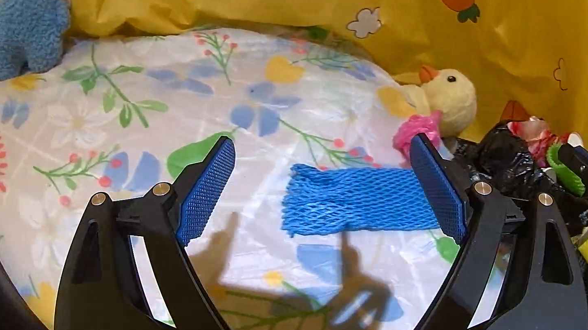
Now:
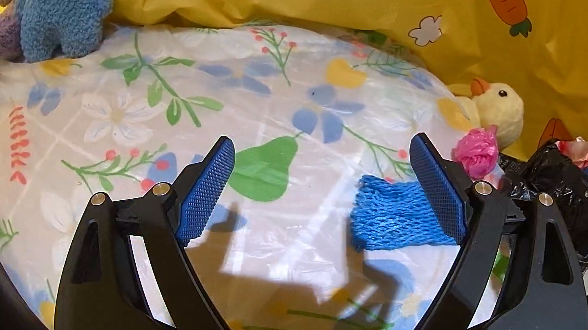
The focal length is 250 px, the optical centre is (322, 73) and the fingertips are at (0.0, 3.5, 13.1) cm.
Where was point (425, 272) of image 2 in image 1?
[363, 257]
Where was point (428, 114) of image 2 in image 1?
[367, 103]
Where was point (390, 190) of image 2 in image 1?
[319, 177]
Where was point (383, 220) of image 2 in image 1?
[313, 206]
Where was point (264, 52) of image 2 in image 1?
[206, 55]
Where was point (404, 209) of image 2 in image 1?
[335, 195]
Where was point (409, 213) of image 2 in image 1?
[340, 198]
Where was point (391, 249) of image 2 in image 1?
[324, 234]
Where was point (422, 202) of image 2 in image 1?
[355, 188]
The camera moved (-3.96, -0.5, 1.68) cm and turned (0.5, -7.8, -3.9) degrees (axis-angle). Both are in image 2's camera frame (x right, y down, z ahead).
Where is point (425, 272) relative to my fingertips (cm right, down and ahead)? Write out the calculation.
In image 1: (363, 257)
Lens distortion: too large to triangulate
Estimated depth ≈ 14.5 cm
Right of the camera ≈ 8.6 cm
Down from the camera ≈ 16.7 cm
Offset = (right, down, depth) − fingertips = (8.6, 16.7, 14.5) − (0.0, 3.5, 13.1) = (8.6, 13.2, 1.4) cm
Between the fingers? no
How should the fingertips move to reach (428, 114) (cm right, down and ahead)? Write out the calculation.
In image 1: (367, 103)
Lens distortion: too large to triangulate
Estimated depth ≈ 33.0 cm
Right of the camera ≈ 15.2 cm
Down from the camera ≈ 5.8 cm
Offset = (right, down, depth) − fingertips = (15.2, 5.8, 33.0) − (0.0, 3.5, 13.1) = (15.2, 2.3, 19.9) cm
Between the fingers? no
